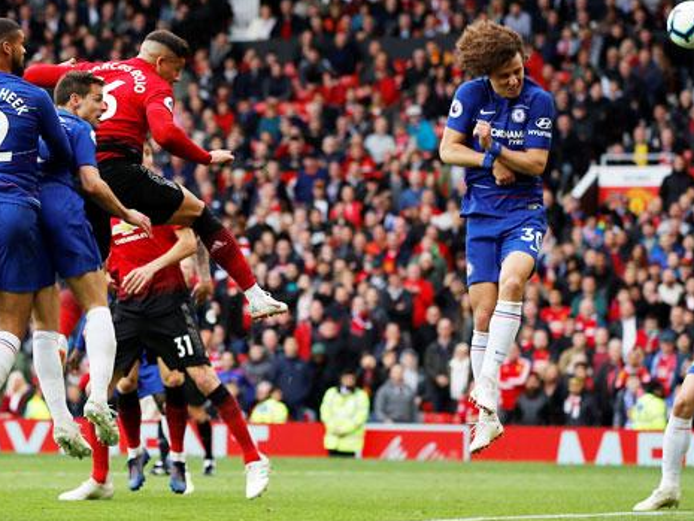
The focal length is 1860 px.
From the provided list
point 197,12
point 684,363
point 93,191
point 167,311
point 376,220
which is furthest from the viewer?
point 197,12

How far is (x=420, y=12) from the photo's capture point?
3186 centimetres

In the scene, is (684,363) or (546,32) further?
(546,32)

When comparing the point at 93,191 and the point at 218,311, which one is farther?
the point at 218,311

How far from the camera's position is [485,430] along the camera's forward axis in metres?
12.0

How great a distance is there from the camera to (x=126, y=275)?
14.4m

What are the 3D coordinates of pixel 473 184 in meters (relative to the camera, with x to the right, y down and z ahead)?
(0.86, -0.52, 12.67)

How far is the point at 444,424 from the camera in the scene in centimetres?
2395

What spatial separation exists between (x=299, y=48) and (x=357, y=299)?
808 centimetres

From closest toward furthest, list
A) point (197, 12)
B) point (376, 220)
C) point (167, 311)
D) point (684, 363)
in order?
point (167, 311) → point (684, 363) → point (376, 220) → point (197, 12)

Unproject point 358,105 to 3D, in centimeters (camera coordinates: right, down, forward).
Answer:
(20, -254, 3044)

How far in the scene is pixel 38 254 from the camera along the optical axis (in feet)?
37.4

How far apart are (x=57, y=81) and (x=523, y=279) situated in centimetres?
351

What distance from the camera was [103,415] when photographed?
11.2 m

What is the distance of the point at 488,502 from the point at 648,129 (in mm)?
15407

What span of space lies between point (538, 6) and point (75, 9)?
9.44 m

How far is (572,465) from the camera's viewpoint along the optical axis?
2221 centimetres

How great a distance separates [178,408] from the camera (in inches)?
597

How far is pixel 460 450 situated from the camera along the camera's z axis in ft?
77.5

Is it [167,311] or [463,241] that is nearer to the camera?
[167,311]

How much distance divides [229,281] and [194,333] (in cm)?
1273

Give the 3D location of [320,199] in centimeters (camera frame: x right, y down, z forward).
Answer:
(-41, -94, 2866)

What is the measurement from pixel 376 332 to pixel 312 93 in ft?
23.4
